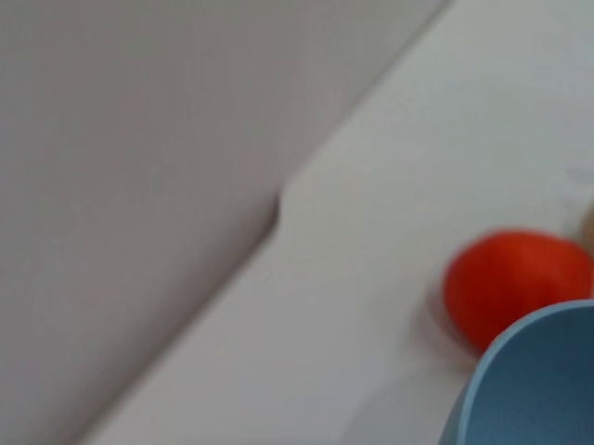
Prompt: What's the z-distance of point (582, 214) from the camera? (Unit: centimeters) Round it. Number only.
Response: 39

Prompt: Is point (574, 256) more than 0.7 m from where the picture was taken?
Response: nope

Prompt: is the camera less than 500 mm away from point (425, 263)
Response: yep

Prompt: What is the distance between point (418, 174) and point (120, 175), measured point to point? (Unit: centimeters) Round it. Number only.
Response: 23

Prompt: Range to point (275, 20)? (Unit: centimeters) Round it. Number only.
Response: 37

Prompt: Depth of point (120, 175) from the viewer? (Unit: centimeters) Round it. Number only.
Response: 30

